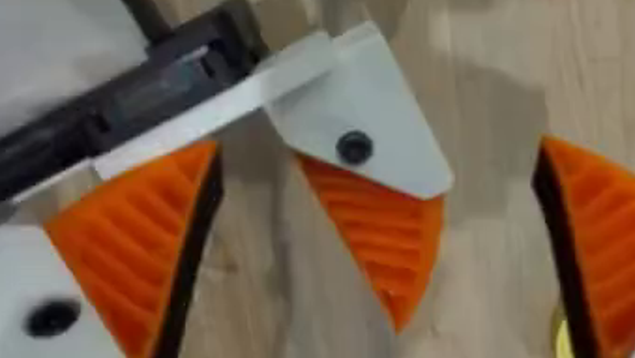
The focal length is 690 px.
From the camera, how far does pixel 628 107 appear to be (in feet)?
1.215

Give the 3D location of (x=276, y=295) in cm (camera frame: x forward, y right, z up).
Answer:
(41.4, -2.4, -6.9)

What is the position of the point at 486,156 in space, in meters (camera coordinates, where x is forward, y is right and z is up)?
(0.382, 0.095, 0.013)

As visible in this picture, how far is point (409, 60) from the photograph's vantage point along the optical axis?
14.50 inches

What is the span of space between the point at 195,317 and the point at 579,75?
0.263 m

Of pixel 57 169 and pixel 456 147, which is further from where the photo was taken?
pixel 456 147

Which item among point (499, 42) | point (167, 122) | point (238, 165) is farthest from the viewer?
point (238, 165)

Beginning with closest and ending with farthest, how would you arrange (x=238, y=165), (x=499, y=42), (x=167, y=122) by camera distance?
(x=167, y=122) → (x=499, y=42) → (x=238, y=165)

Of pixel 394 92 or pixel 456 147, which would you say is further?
pixel 456 147

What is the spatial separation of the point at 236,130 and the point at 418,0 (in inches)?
4.83

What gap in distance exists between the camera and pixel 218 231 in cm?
40.3

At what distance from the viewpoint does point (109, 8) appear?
0.169 m

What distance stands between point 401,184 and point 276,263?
8.44 inches

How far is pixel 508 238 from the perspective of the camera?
1.302 feet

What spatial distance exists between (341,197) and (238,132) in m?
0.179

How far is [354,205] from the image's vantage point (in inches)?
8.55

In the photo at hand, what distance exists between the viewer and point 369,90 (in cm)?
19.5

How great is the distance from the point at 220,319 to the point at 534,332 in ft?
0.624

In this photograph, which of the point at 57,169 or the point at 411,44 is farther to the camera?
the point at 411,44

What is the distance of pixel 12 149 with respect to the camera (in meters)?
0.186

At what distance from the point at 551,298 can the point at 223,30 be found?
30.2 centimetres

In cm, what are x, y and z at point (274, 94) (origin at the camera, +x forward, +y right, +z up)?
(18.3, -1.1, 2.3)

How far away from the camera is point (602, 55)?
362 mm
